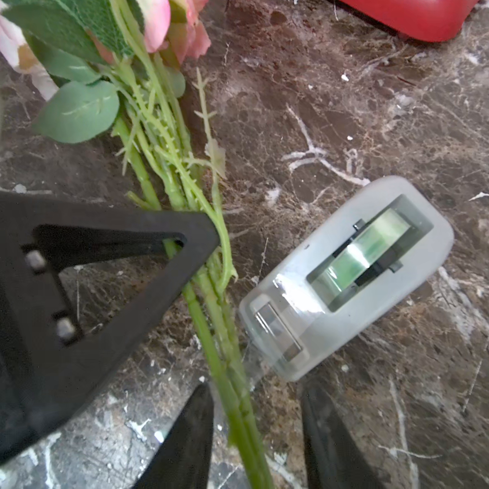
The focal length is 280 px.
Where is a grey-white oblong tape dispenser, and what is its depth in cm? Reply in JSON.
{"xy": [383, 242], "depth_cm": 12.8}
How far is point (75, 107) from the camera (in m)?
0.133
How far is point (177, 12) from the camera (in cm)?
14.0
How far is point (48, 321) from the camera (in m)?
0.076
